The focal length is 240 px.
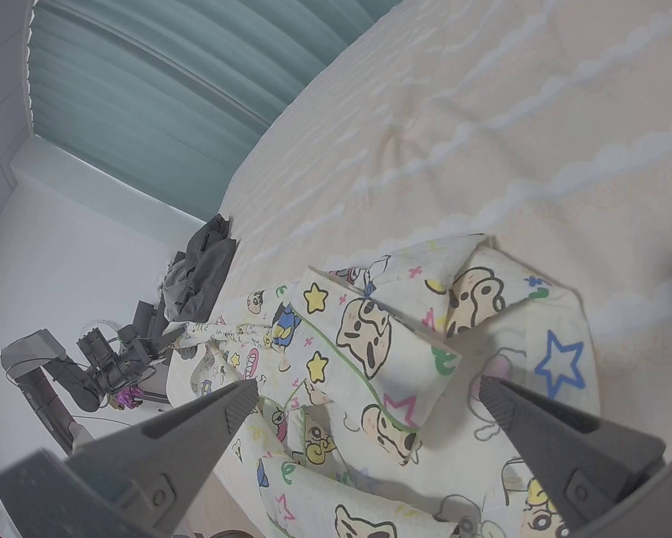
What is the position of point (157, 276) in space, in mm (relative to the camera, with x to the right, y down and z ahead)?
(-2013, 92, 2342)

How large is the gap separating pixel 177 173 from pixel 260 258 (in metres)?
2.233

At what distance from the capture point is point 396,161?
0.211m

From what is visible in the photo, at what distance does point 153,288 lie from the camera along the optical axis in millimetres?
2300

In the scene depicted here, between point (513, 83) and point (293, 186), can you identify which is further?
point (293, 186)

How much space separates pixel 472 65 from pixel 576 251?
20.5 centimetres

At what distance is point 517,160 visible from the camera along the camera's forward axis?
11.4cm

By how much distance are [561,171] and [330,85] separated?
0.753 m

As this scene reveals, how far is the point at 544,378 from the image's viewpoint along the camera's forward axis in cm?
7.1

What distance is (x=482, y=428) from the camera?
91 millimetres

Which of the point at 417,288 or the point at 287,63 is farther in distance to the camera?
the point at 287,63

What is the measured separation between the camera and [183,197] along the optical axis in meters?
2.258

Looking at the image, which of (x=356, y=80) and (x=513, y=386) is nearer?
(x=513, y=386)

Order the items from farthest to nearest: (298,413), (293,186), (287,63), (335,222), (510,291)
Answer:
(287,63) → (293,186) → (335,222) → (298,413) → (510,291)

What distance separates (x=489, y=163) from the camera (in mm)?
131

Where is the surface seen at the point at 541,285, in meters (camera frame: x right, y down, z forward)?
(0.089, 0.008, 0.080)

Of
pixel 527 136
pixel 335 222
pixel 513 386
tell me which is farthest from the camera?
pixel 335 222

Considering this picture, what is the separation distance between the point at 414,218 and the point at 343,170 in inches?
6.27

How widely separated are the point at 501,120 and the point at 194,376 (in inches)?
24.73

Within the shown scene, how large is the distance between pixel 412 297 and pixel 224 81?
70.67 inches

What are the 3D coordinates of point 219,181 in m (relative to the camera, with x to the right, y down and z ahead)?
(-1.107, -0.807, 2.055)

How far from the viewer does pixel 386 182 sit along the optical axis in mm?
210

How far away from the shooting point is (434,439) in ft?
0.353
